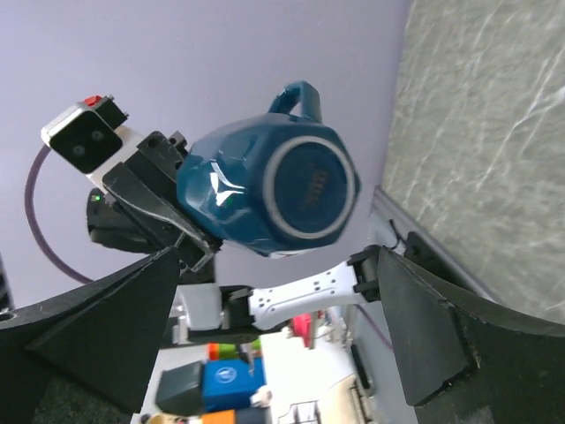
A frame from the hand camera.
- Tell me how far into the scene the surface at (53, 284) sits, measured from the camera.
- 0.808 m
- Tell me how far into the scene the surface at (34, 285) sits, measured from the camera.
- 0.801 m
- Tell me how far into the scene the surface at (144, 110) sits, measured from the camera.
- 0.687 m
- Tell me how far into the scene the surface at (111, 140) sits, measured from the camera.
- 0.282 m
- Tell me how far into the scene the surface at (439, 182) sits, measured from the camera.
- 0.590 m
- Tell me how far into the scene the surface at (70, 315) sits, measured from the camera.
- 0.077 m
